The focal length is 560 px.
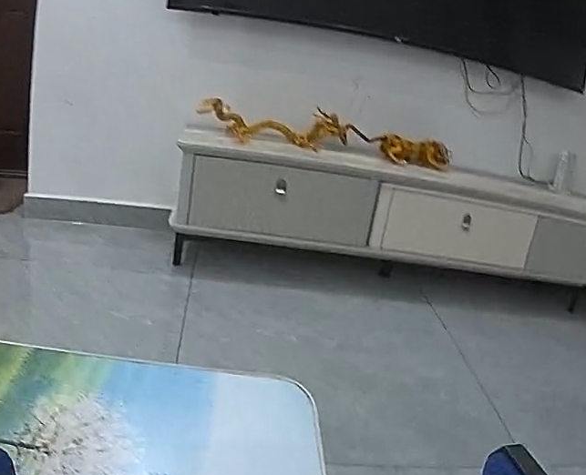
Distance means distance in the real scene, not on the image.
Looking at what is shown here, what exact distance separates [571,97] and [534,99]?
0.184m

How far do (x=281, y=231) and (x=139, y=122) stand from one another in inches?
25.83

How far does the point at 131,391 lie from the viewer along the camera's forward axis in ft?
1.434

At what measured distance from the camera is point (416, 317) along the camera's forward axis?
1776 mm

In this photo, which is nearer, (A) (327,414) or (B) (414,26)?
(A) (327,414)

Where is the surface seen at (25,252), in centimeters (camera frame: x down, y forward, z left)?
(3.8, 173.9, 89.4)

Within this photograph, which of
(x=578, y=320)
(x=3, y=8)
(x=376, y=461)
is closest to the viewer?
(x=376, y=461)

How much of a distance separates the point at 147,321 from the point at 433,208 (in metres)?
1.004

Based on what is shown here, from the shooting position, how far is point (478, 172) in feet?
6.882

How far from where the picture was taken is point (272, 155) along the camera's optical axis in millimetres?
1749

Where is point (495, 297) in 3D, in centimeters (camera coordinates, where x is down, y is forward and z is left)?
(21.8, 206.8, -78.5)

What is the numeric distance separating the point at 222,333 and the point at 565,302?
149.3 centimetres

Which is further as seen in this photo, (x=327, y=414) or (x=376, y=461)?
(x=327, y=414)

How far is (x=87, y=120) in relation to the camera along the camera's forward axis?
192.9 cm

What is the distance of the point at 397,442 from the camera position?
3.808 feet

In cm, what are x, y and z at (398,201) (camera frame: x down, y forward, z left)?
(-12.1, 183.6, -34.9)

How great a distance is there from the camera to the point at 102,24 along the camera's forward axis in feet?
5.943

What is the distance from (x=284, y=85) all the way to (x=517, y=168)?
0.977m

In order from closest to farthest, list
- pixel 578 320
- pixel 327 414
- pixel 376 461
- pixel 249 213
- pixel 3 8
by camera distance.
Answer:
pixel 376 461, pixel 327 414, pixel 249 213, pixel 578 320, pixel 3 8

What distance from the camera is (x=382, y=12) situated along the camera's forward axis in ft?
5.989

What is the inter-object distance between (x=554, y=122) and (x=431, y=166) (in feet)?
2.035

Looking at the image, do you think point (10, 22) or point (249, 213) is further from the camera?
point (10, 22)

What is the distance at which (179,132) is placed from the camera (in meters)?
1.967
